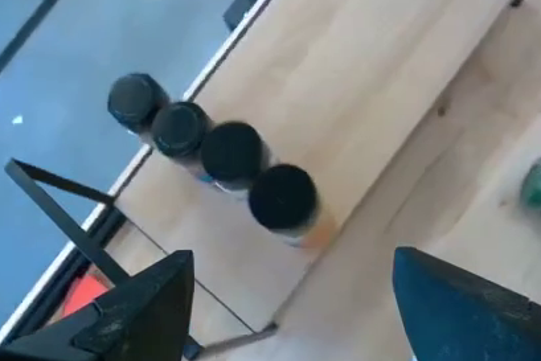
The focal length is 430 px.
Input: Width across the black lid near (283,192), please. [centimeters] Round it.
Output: 4
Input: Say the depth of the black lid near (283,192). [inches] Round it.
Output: 10
